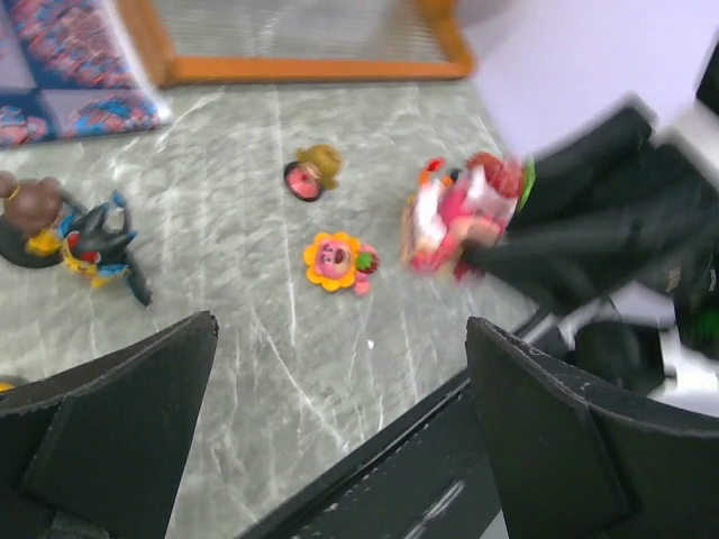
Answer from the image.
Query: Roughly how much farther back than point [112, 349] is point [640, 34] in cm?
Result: 28.7 cm.
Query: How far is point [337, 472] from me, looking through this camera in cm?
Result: 36.1 cm.
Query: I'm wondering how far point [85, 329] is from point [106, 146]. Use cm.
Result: 14.9 cm.
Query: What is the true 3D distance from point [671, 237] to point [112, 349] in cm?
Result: 33.7 cm.
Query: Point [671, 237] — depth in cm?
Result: 20.1 cm.
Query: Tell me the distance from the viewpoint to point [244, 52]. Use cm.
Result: 46.4 cm.
